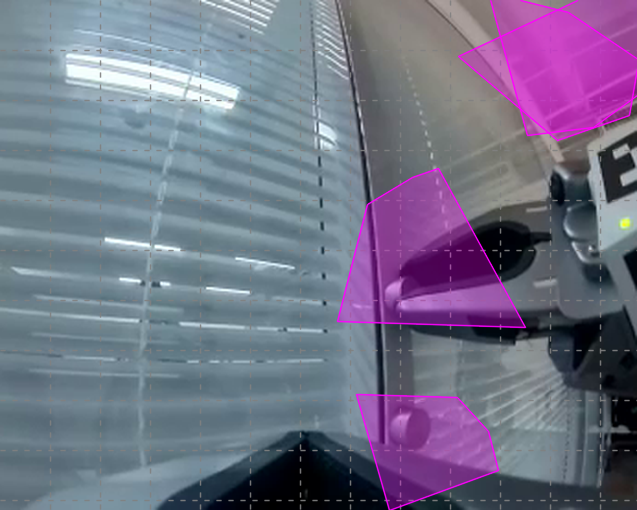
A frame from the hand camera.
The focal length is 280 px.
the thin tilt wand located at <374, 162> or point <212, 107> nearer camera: point <212, 107>
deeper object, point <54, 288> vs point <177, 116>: point <177, 116>
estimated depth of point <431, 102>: 393mm
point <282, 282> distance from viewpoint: 157mm
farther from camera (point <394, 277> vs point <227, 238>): point <394, 277>
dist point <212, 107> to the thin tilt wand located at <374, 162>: 140mm
